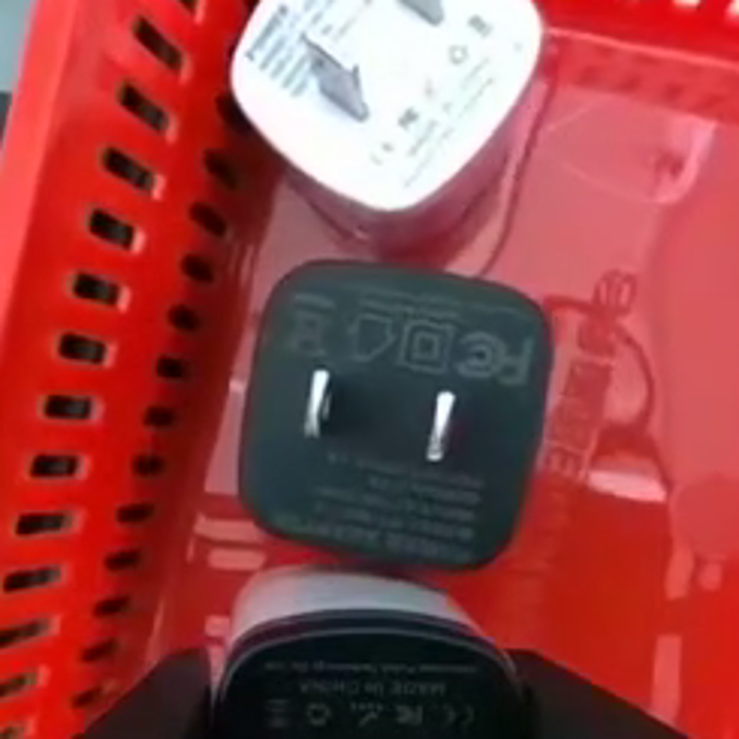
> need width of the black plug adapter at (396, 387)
3.1cm.
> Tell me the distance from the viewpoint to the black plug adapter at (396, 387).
10.3cm.
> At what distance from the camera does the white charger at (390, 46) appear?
10.3cm.
